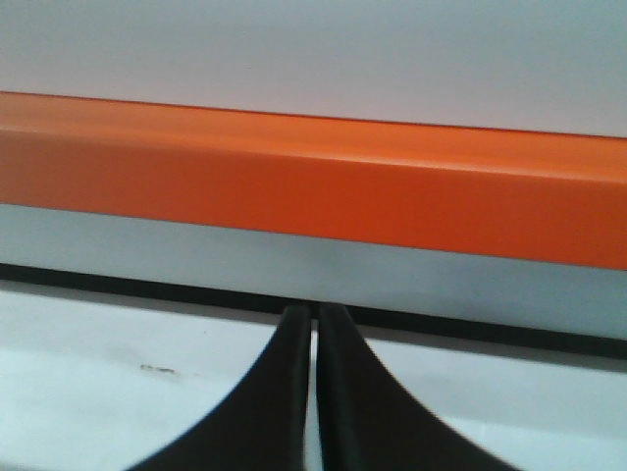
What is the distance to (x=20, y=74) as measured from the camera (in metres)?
0.151

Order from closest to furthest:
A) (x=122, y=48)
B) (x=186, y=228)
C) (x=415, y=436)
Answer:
1. (x=415, y=436)
2. (x=122, y=48)
3. (x=186, y=228)

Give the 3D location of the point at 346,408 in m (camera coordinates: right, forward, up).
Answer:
(0.005, 0.075, -0.026)

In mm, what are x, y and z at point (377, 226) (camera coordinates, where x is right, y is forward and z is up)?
(18, 135, 3)

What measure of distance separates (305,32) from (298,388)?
0.093 m

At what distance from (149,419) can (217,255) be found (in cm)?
5.6

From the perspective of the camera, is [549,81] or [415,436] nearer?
[415,436]

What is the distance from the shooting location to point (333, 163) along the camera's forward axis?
12.7 centimetres

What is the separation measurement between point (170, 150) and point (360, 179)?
53 millimetres

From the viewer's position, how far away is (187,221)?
144 millimetres

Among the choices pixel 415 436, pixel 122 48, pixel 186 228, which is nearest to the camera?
pixel 415 436

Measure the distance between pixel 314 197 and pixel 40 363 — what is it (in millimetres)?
111

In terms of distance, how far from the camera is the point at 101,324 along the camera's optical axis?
17.9cm

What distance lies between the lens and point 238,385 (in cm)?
8.2

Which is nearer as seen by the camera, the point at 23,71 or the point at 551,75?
the point at 551,75

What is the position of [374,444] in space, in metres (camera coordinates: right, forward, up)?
(0.008, 0.064, -0.027)

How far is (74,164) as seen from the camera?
141 millimetres

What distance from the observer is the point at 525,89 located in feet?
0.426

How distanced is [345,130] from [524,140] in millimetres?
49

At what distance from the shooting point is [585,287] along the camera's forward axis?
0.515ft

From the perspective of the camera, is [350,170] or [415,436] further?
[350,170]

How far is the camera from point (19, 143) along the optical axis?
0.460 feet

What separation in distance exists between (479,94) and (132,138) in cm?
9.6
